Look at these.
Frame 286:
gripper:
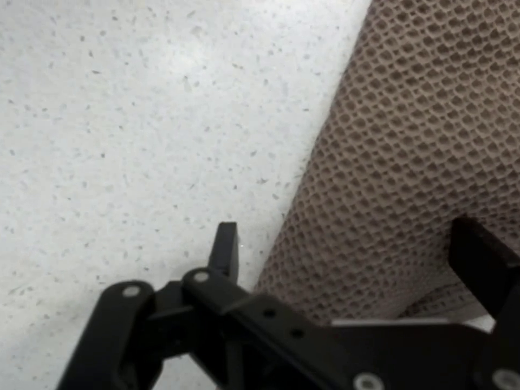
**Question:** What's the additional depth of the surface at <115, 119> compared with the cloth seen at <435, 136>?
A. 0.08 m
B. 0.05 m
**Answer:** B

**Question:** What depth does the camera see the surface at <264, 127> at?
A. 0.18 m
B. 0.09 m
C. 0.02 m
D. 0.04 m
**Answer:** A

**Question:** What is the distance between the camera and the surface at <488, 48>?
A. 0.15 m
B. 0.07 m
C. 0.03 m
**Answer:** A

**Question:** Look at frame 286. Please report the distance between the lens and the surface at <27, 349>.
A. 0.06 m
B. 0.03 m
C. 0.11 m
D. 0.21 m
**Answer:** D

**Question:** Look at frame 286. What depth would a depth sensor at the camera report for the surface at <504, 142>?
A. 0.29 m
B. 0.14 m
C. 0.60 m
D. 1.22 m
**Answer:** B

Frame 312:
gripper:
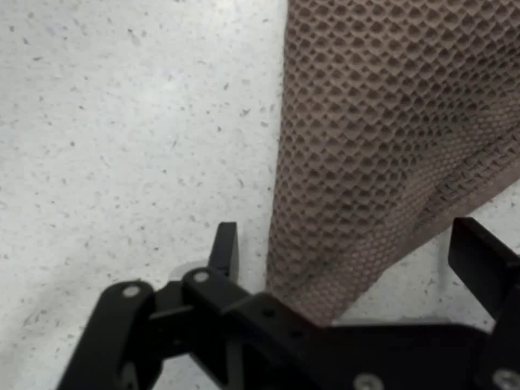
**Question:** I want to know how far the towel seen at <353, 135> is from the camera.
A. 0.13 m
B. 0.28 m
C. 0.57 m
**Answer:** A

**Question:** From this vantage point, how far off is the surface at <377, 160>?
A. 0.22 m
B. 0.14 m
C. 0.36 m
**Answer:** B

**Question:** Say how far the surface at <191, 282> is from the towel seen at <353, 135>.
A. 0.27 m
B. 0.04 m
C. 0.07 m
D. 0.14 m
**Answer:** C

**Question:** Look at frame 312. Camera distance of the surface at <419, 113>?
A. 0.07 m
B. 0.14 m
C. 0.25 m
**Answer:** B

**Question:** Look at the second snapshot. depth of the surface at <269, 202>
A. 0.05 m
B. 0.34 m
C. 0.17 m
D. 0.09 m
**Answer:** C

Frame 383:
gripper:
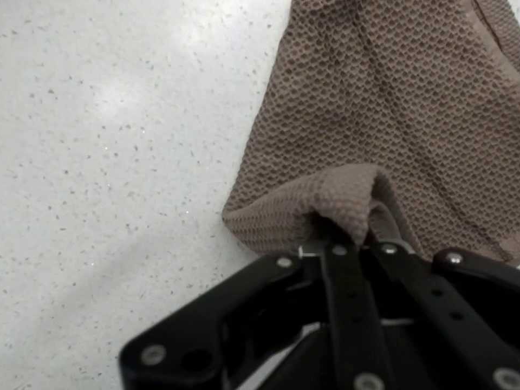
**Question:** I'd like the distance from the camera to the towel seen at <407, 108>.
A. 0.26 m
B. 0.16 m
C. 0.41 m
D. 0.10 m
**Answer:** A

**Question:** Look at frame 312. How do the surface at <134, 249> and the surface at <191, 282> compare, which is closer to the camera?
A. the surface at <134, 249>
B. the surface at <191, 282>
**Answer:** B

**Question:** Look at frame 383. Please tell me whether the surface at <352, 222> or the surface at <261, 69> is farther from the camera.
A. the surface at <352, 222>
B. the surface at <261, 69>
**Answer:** B

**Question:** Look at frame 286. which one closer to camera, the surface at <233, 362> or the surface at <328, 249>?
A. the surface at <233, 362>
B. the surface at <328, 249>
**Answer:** A

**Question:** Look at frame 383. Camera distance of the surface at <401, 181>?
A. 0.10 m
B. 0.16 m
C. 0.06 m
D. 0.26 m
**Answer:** D

